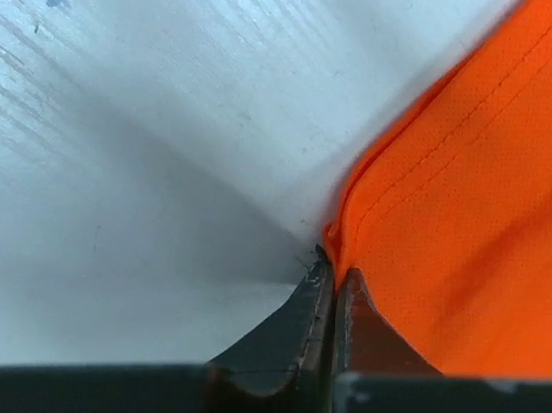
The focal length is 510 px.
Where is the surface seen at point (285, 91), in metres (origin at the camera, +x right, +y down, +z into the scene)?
(0.003, -0.028, 0.127)

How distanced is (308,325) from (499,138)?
90 millimetres

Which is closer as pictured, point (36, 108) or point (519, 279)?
point (36, 108)

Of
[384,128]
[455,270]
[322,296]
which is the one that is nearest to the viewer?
[322,296]

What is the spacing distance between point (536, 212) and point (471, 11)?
0.232 ft

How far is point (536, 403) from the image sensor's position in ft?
0.097

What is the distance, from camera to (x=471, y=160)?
0.146 meters

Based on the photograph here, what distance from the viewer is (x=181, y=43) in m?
0.118

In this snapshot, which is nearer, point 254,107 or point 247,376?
point 247,376

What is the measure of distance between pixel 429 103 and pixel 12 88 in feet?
0.326

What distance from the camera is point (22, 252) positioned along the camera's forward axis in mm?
129

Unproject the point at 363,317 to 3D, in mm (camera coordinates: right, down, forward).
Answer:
(17, 22, 99)

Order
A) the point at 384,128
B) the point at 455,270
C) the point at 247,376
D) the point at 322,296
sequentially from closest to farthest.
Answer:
the point at 247,376 → the point at 322,296 → the point at 384,128 → the point at 455,270

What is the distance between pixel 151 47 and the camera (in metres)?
0.117

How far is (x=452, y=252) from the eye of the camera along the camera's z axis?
0.513 feet

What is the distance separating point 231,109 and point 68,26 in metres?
0.037

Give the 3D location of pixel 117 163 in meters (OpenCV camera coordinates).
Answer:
(-0.036, -0.010, 0.125)

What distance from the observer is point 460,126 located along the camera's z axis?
0.464ft

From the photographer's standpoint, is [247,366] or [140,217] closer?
[247,366]

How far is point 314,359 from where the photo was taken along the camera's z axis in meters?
0.083

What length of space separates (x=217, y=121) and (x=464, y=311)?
0.345ft

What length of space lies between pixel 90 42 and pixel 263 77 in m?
0.037

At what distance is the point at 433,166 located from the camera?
14.4 cm
